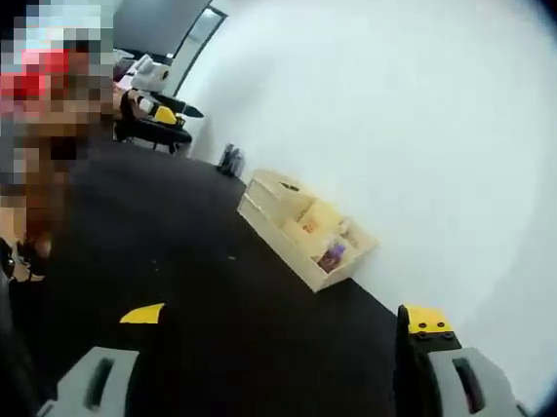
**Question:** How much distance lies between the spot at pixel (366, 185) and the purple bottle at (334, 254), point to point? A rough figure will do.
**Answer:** 26 cm

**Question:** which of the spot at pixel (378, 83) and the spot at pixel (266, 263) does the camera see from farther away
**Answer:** the spot at pixel (378, 83)

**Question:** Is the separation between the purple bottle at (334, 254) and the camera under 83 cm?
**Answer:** yep

